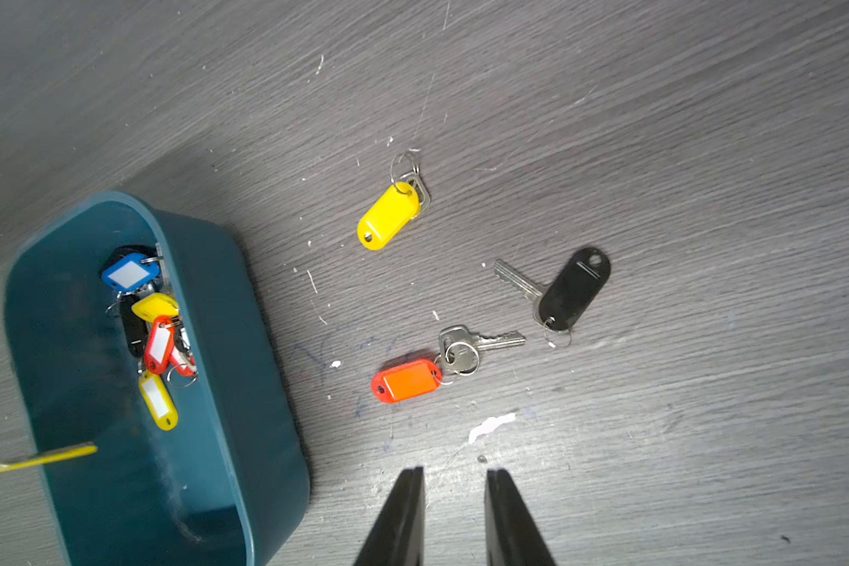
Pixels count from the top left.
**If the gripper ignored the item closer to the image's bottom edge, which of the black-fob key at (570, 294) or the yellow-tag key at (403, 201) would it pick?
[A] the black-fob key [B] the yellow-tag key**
B

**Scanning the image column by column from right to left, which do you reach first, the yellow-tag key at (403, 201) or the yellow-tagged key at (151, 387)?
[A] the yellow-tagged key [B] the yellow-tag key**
B

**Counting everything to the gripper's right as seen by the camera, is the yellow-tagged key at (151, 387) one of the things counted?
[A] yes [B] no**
B

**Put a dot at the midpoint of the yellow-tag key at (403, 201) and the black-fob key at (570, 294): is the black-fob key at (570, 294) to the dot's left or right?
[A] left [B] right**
B

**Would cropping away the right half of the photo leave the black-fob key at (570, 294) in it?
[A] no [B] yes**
A

